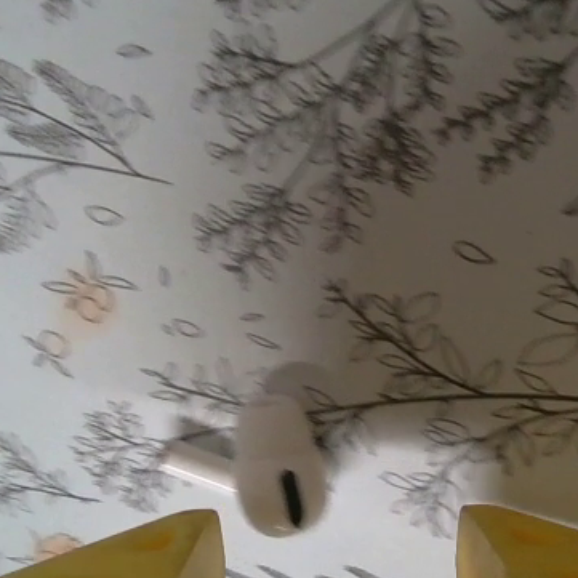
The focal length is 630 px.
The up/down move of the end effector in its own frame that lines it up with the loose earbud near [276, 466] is 5 mm up.
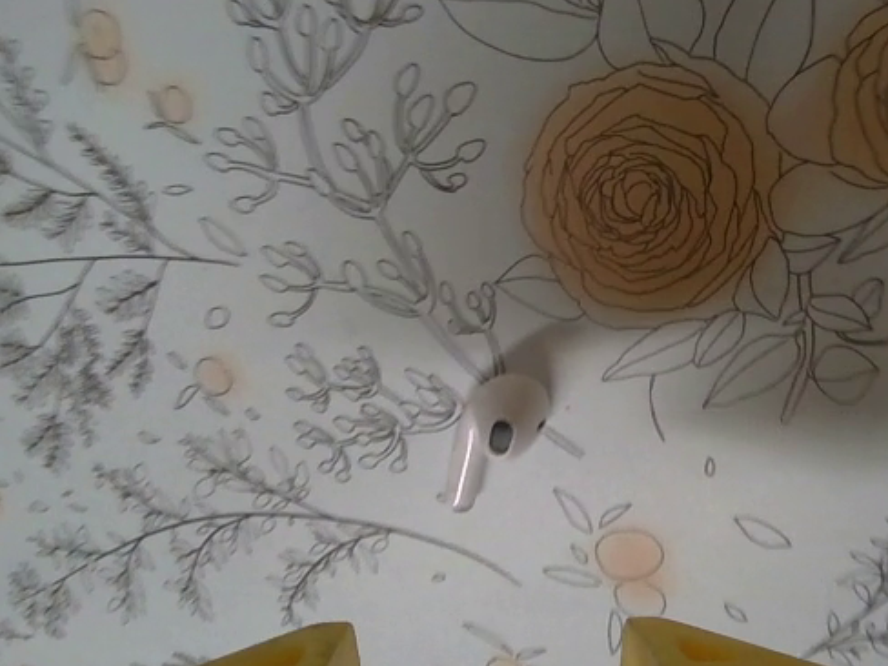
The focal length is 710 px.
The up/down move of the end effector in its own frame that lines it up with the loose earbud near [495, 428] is 12 mm up.
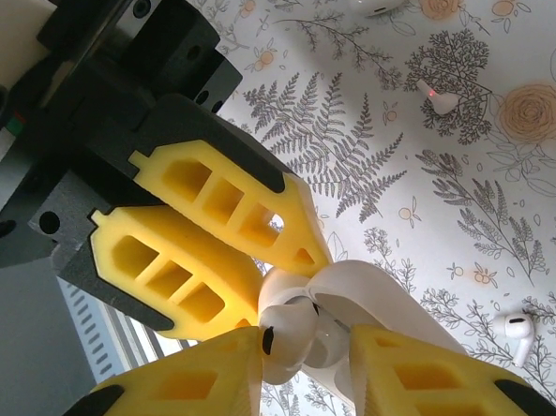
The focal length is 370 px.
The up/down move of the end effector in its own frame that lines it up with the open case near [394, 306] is 13 mm up.
